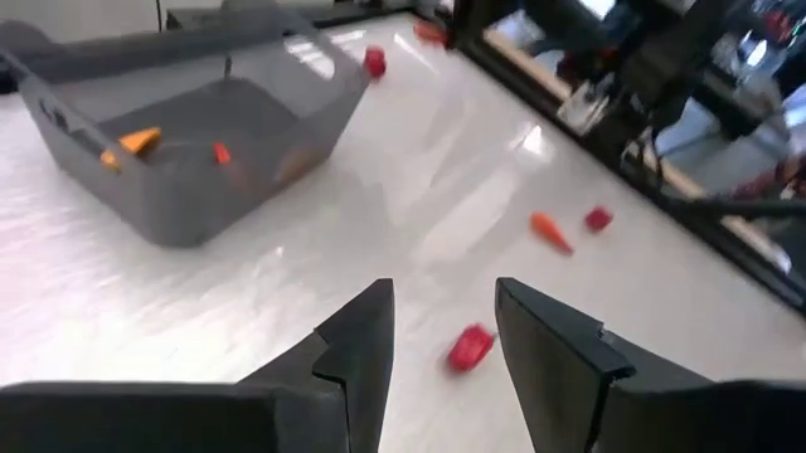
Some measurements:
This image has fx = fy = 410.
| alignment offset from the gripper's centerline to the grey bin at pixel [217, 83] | 18cm to the left, 6cm up. |
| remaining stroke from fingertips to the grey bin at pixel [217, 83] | 29cm. |
